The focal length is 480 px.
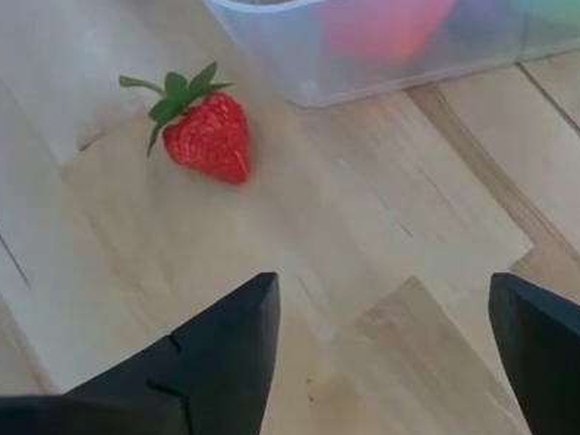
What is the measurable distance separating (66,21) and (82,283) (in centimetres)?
11.4

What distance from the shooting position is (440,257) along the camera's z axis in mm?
179

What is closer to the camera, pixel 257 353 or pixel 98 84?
pixel 257 353

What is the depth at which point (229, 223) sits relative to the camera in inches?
7.60

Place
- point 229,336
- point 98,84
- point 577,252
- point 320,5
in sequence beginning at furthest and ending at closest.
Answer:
1. point 98,84
2. point 577,252
3. point 320,5
4. point 229,336

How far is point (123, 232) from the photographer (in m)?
0.20

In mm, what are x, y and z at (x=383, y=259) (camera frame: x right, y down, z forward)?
(36, 16, 182)

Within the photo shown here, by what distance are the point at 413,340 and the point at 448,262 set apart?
3.2cm

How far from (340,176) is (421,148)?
0.03 meters

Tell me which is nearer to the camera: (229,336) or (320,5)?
(229,336)

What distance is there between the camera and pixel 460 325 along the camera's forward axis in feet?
0.57

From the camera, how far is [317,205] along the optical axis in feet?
0.62

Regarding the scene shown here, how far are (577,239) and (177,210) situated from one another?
0.16m

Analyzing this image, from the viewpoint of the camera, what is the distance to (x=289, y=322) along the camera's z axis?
7.22 inches

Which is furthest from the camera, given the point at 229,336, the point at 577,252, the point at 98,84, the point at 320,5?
the point at 98,84

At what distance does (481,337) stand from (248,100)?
13.2 centimetres

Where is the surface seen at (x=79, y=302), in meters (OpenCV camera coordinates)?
(-0.080, 0.033, 0.196)

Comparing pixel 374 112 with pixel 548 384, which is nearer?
pixel 548 384

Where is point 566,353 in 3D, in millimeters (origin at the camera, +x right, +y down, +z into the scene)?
(45, 22, 72)

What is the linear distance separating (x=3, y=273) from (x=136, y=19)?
118mm

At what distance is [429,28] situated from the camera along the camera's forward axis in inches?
5.53

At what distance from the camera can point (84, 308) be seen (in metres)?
0.20

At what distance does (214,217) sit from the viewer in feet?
0.64
